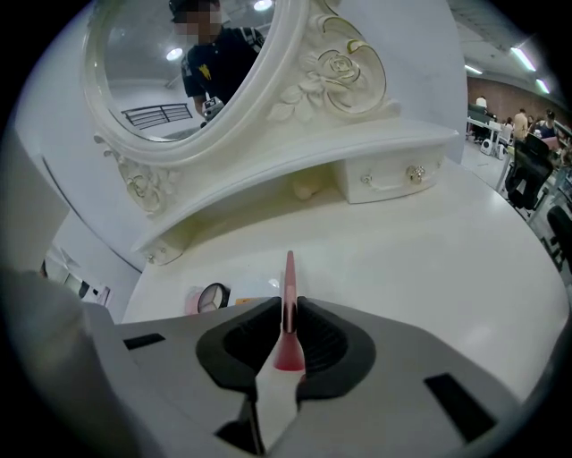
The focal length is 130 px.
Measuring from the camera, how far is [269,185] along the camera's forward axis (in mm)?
259

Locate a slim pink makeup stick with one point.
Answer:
(288, 280)

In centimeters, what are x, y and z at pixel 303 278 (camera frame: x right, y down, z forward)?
(1.6, 5.2, 14.0)

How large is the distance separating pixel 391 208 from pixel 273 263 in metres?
0.171

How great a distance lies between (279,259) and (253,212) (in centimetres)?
14.5

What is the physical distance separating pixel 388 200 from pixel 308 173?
134 millimetres

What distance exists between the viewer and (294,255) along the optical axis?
0.545 feet

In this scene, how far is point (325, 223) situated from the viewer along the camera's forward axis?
0.599 feet

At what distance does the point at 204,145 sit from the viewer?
20.0cm

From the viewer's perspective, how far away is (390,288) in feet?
0.326

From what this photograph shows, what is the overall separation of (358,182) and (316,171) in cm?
8.7

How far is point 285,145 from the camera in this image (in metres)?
0.218

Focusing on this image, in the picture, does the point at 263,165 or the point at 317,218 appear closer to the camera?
the point at 263,165

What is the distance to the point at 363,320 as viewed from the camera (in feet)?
0.200

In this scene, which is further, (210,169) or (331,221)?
(210,169)

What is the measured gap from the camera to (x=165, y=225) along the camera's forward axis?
0.654 ft

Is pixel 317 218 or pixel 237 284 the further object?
pixel 317 218

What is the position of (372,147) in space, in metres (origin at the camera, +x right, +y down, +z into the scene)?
(0.084, -0.084, 0.111)
